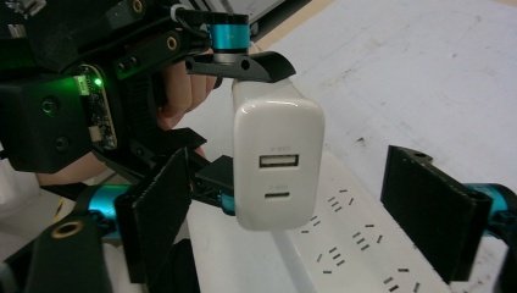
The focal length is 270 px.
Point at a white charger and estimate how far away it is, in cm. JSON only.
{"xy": [278, 119], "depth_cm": 8.8}
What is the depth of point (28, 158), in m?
0.127
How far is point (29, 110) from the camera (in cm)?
11.9
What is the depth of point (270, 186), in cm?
9.8
